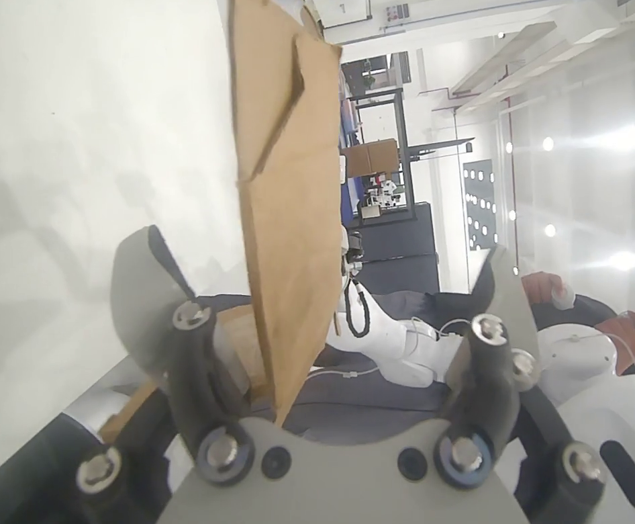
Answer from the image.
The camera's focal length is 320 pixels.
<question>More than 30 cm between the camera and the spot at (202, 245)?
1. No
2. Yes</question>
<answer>2</answer>
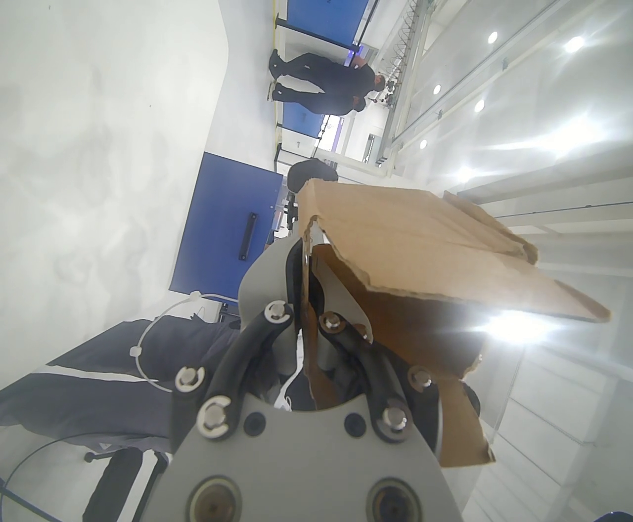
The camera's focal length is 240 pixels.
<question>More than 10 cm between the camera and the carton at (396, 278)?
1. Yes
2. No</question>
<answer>2</answer>
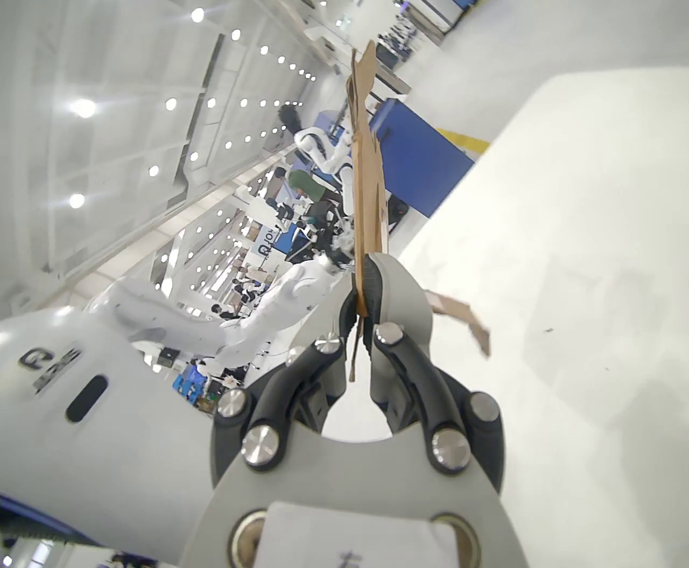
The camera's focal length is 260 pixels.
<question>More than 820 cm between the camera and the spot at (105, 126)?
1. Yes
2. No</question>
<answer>2</answer>
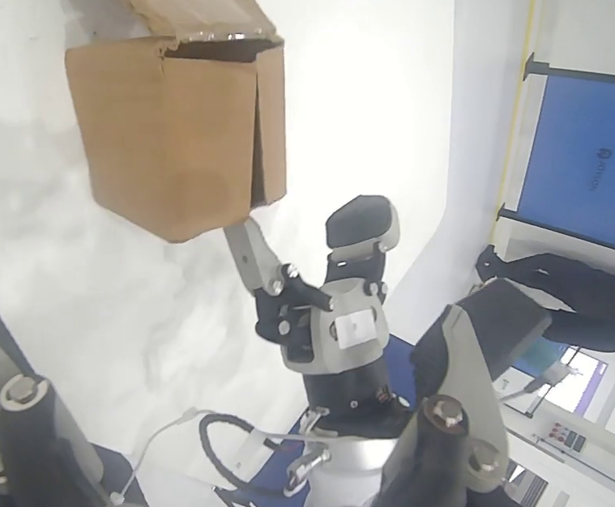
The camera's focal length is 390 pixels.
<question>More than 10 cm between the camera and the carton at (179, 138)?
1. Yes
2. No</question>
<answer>1</answer>
